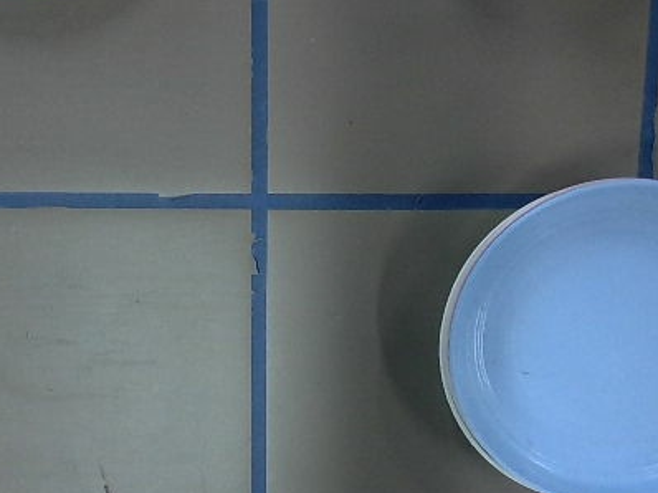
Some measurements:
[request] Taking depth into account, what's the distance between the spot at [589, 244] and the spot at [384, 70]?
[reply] Straight line: 16.6 cm.
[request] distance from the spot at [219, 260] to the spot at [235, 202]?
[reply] approx 3.9 cm
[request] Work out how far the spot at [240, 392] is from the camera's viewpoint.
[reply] It's 50.8 cm away.
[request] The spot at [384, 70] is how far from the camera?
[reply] The depth is 48.8 cm.
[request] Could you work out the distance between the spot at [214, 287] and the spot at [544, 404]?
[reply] That's roughly 22.7 cm.
